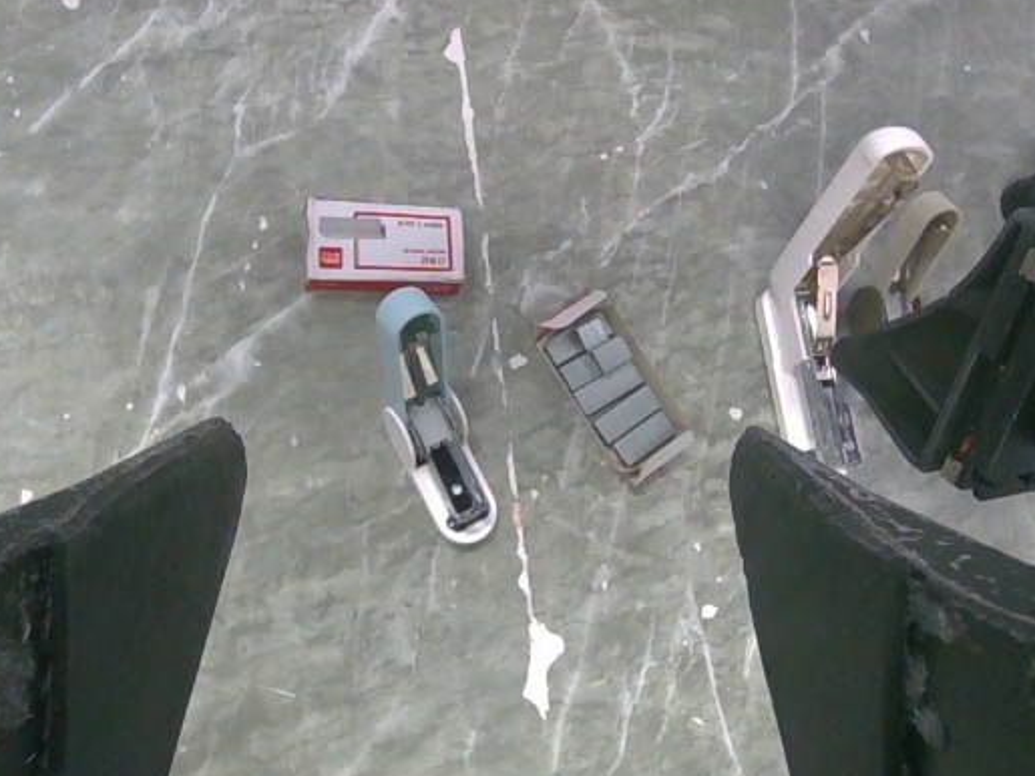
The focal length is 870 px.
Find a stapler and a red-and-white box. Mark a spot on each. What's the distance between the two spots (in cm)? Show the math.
Stapler: pixel (423, 405), depth ≈ 35.8 cm
Red-and-white box: pixel (380, 244), depth ≈ 37.9 cm
Offset in the image plane ≈ 7.1 cm
Depth offset = 37.9 − 35.8 = 2.1 cm
Distance = √(offset in the image plane² + depth offset²) = √(7.1² + 2.1²) = 7.4 cm
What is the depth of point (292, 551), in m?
0.347
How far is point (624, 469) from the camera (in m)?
0.397
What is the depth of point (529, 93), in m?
0.444
